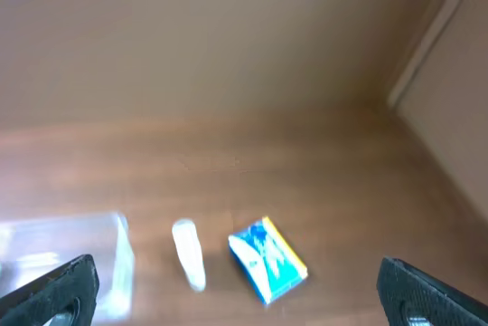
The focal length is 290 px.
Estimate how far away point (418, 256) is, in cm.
50.8
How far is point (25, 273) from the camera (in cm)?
46.3
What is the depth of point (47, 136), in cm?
66.3
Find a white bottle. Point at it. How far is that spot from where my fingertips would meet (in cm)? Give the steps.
Where the fingertips would meet: at (244, 270), depth ≈ 9.5 cm
White bottle: at (188, 245), depth ≈ 39.3 cm
Ahead = object depth − fingertip depth = 39.3 − 9.5 = 29.8 cm
Right of the fingertips ≈ -7.5 cm
Down from the fingertips ≈ 7.7 cm
Distance = √(ahead² + right² + down²) = √(29.8² + (-7.5)² + 7.7²) = 31.7 cm
